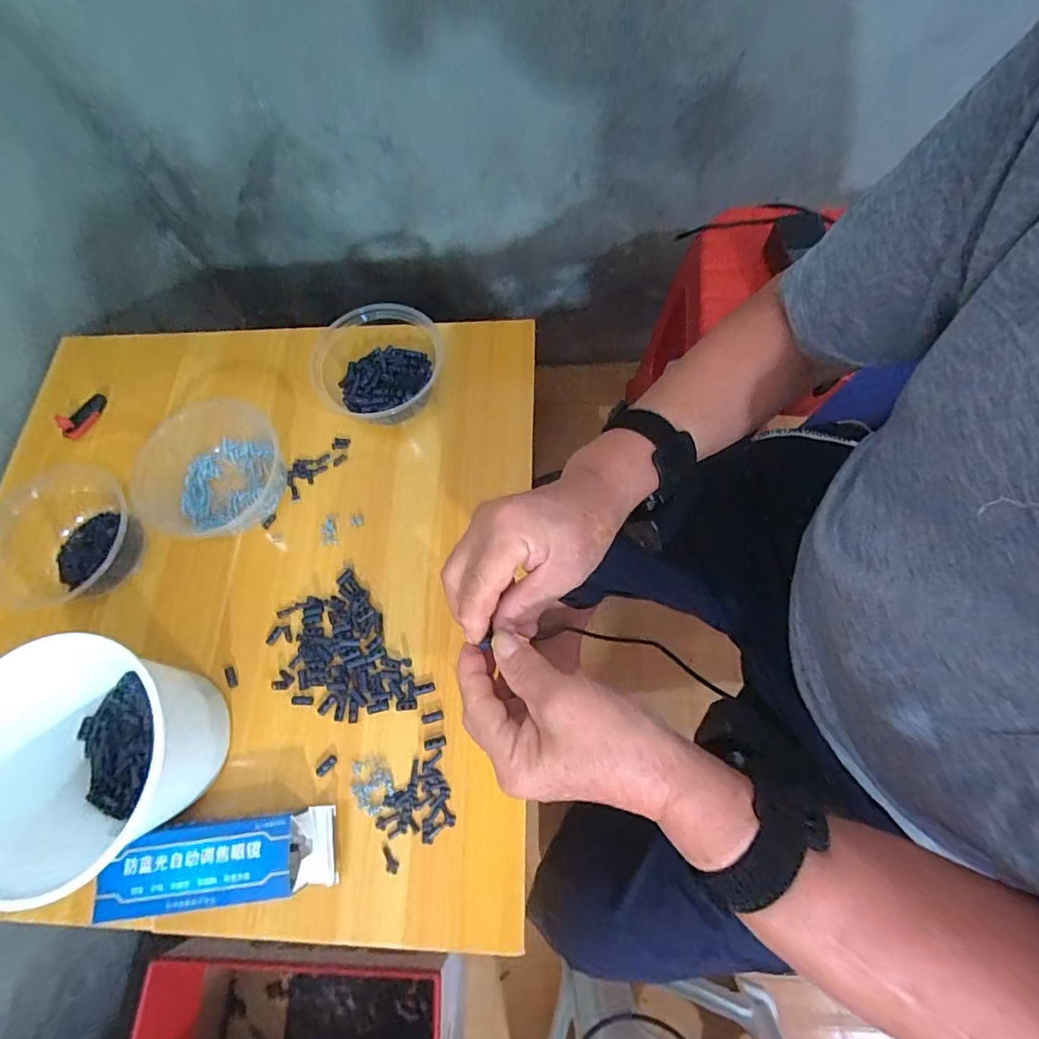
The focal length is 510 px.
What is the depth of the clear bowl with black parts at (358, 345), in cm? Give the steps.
Endpoints: (311, 363), (443, 363)
Physical size ≈ 13.9 cm
Size in pixels = 443 - 311 = 132 px
Distance from the camera = focal length × physical size / size in pixels = 510 × 13.9 / 132 = 53.7 cm
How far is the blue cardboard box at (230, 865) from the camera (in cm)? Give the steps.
Endpoints: (96, 882), (336, 849)
Physical size ≈ 18.9 cm
Size in pixels = √((336 - 96)² + (882 - 849)²) = 242 px
Distance from the camera = focal length × physical size / size in pixels = 510 × 18.9 / 242 = 39.8 cm
